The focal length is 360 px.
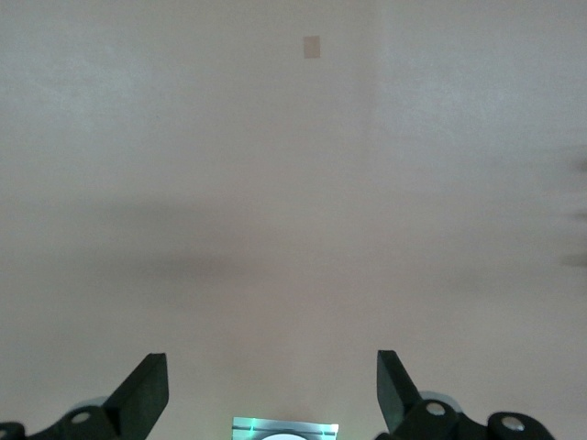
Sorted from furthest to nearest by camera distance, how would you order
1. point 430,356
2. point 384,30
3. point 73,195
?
point 430,356 > point 73,195 > point 384,30

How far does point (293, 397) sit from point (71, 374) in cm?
40.3

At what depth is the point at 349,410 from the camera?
64.0cm

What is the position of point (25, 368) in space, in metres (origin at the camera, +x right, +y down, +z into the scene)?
(-0.488, 0.259, 0.634)

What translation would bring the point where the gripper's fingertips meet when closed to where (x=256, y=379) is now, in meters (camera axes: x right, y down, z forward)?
(-0.061, 0.216, 0.466)

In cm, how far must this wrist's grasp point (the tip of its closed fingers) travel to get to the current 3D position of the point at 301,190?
40.9

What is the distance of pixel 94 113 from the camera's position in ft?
1.762

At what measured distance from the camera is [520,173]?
54.4 centimetres

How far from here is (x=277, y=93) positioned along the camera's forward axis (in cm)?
52.6

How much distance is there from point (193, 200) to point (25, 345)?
1.347 feet

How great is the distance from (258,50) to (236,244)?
0.967 feet

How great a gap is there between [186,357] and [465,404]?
505mm

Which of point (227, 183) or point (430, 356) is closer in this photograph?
point (227, 183)

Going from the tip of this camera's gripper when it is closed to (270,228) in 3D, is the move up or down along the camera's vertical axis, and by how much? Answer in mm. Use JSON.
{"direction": "up", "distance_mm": 55}

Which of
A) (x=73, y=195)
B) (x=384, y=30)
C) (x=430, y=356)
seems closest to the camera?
(x=384, y=30)

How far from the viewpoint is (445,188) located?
55.1 centimetres

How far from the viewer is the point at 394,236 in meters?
0.570

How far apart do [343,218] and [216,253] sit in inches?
8.37

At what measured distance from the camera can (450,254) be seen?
57.4cm

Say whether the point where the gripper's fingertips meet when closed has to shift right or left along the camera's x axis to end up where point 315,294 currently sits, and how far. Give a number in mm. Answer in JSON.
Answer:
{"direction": "right", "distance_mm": 43}

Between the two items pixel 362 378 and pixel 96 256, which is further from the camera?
pixel 362 378

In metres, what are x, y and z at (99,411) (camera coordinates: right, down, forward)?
(-0.060, 0.057, 0.108)

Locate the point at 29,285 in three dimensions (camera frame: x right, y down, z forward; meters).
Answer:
(-0.454, 0.105, 0.600)

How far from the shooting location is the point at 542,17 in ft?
1.630

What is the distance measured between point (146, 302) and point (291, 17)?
1.652ft

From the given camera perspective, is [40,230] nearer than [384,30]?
No

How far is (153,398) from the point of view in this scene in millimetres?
136
